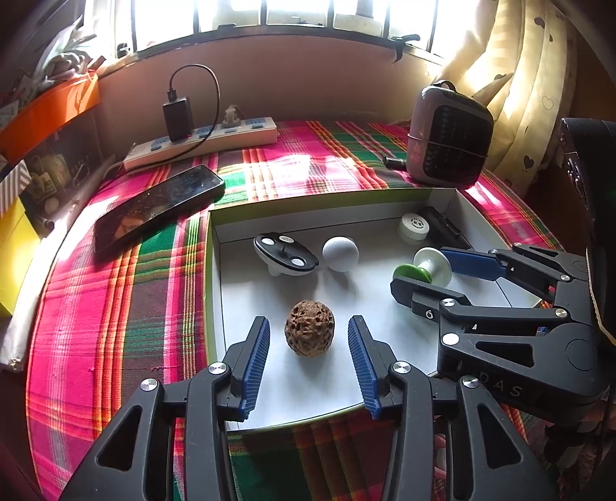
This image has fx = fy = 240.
**What does the wrinkly brown walnut measure across, in millimetres? Just the number.**
26

**How far do you reckon the white ball near (341, 254) is from the wrinkly brown walnut near (308, 327), in millimetres? Just the number.**
63

**the wrinkly brown walnut vs the white ball near (341, 254), which is further away**
white ball

**Before the grasp: does the white ball near (341, 254) fit within a 41 mm grip aperture? Reply YES or NO.**
YES

